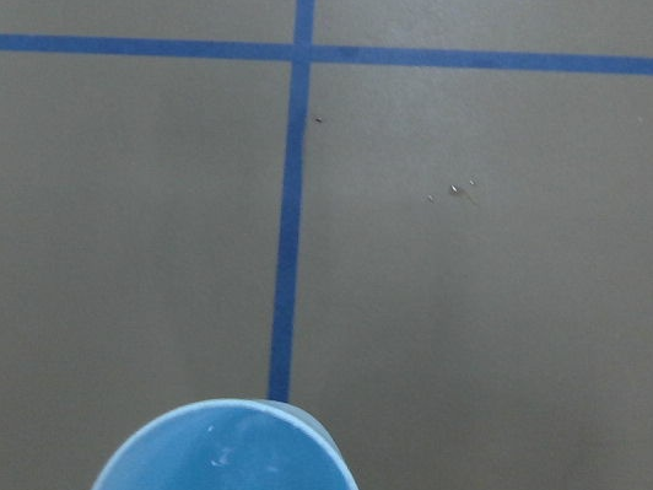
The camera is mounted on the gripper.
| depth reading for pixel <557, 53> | 30.4 centimeters |
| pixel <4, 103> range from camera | 29.8 centimeters |
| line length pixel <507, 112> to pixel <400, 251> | 9.4 centimeters |
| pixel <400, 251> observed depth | 28.1 centimeters |
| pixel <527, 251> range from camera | 28.1 centimeters |
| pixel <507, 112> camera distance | 29.7 centimeters |
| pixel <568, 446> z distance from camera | 26.2 centimeters |
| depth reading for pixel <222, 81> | 30.1 centimeters |
